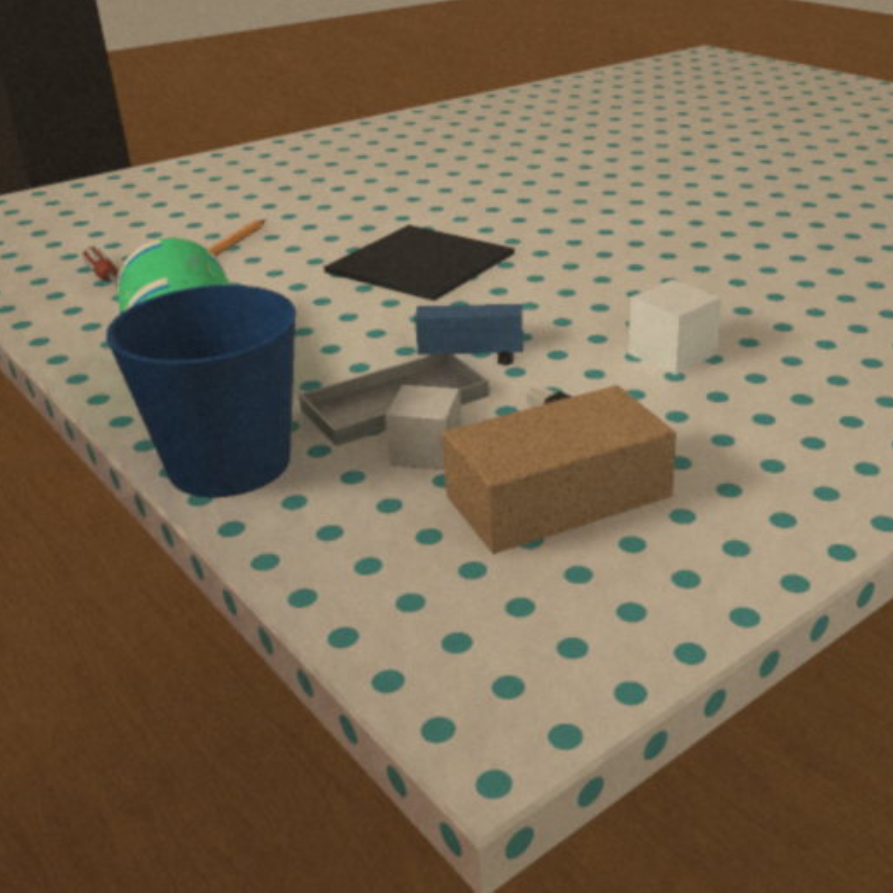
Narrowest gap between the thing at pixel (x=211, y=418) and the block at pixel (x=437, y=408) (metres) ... 0.05
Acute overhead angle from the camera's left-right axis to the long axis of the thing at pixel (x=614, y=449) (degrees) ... 23
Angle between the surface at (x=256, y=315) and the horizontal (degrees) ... 80
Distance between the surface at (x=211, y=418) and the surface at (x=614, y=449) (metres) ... 0.19
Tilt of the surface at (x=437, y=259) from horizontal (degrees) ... 0
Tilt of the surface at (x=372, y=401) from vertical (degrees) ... 90
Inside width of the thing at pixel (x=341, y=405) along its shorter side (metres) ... 0.04
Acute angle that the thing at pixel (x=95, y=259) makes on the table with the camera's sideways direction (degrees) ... 59
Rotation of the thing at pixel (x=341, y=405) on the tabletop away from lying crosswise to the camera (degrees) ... 29
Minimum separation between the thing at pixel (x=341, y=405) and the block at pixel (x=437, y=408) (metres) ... 0.01
